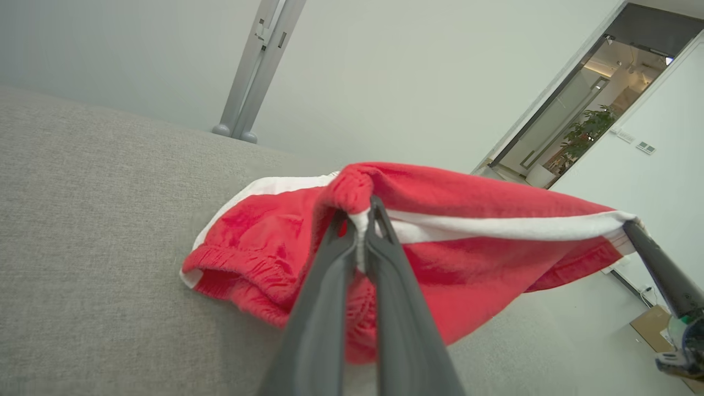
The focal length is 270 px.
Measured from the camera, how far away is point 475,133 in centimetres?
105.7

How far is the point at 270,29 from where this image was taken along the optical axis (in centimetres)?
57.1

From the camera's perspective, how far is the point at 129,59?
1.648 ft

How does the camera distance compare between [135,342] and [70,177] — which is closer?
[135,342]

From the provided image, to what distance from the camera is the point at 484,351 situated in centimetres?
32.5

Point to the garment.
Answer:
(467,247)

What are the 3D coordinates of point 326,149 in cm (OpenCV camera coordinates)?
(-7.7, -12.1, 82.9)

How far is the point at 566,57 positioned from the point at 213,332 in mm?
1356

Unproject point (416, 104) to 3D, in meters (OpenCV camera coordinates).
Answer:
(0.206, -0.268, 0.853)

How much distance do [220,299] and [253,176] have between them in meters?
0.175

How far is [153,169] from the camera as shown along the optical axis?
264 mm

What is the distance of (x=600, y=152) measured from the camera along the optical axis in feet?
9.195

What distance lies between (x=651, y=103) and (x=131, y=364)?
4.153 m

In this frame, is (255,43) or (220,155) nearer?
(220,155)

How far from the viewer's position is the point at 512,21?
2.602 ft

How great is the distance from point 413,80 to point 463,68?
186mm

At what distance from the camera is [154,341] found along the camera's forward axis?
0.529ft

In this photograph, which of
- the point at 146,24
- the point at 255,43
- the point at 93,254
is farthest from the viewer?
the point at 255,43
